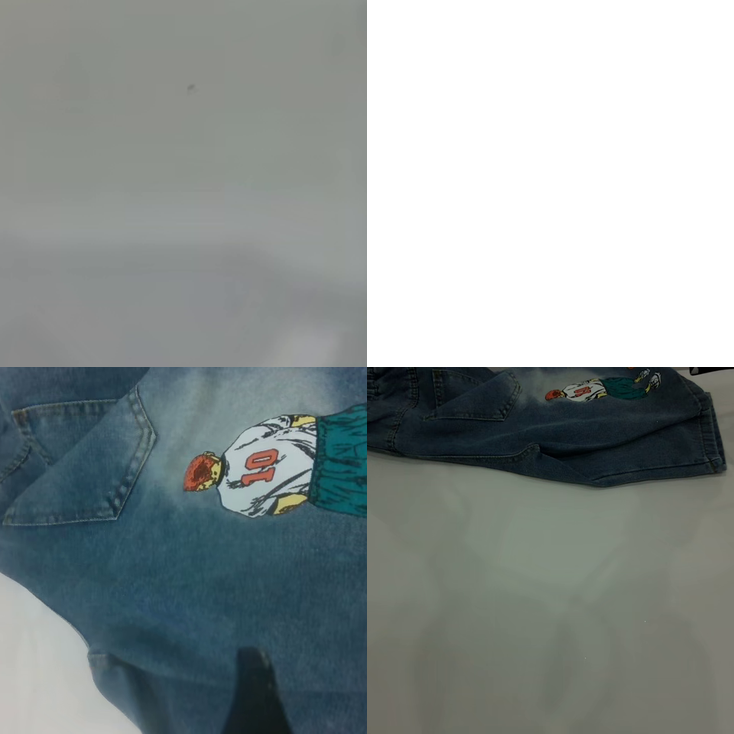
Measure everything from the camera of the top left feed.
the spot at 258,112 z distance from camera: 239 mm
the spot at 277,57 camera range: 244 mm
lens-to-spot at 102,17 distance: 241 mm
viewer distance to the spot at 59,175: 229 mm
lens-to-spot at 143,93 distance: 237 mm
